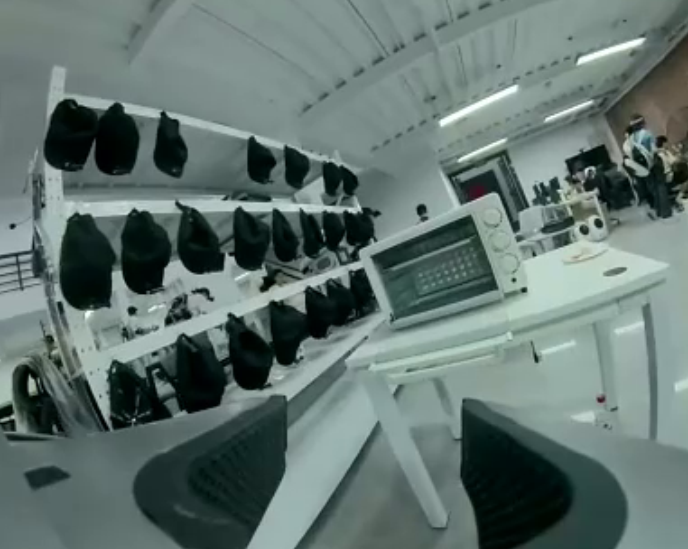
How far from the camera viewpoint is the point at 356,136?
12.741ft

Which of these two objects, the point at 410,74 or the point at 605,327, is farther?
the point at 410,74

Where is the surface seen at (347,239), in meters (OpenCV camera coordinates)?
(0.024, -0.247, 1.895)

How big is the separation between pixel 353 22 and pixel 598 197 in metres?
4.821

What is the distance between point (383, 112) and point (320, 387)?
3.514 meters

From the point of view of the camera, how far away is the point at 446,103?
11.794 feet

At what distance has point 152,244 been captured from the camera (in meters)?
0.695

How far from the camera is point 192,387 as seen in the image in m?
0.701

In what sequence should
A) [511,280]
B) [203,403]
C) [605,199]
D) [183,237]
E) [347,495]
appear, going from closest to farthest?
[511,280], [203,403], [183,237], [347,495], [605,199]

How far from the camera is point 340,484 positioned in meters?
1.181

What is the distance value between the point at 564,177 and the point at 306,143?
4410 millimetres

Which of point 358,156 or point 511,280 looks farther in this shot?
point 358,156

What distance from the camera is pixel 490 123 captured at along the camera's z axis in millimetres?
3868

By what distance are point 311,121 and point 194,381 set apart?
2.970m

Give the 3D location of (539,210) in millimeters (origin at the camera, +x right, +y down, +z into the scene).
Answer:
(2813, -927, 3320)

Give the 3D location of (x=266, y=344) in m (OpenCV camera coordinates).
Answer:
(-0.285, 0.254, 0.967)

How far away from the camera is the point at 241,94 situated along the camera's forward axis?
219.6cm

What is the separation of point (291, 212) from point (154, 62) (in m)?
1.596

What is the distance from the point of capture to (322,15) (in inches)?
63.74

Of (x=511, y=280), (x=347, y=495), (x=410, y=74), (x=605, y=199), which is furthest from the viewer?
(x=605, y=199)

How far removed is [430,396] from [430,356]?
135.1 centimetres

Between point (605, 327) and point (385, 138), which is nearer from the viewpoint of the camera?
point (605, 327)

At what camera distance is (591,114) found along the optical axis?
3.291m
